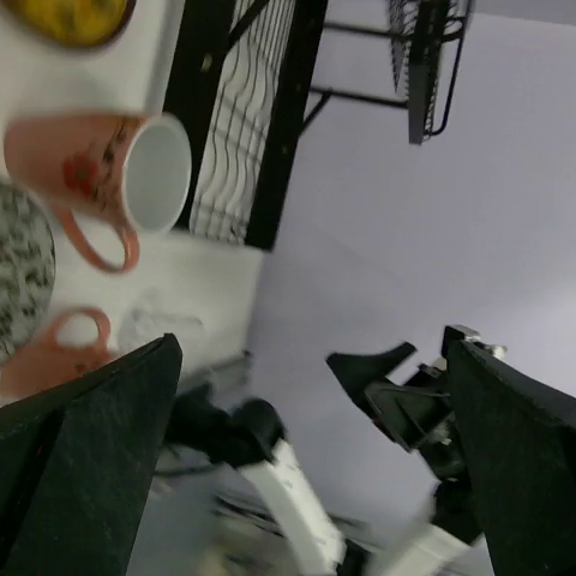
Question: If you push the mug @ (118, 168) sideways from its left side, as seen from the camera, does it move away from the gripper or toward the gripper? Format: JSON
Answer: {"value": "toward the gripper"}

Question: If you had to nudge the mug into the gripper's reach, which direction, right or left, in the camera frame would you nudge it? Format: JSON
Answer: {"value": "right"}

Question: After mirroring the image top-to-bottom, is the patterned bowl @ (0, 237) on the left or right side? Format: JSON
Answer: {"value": "left"}

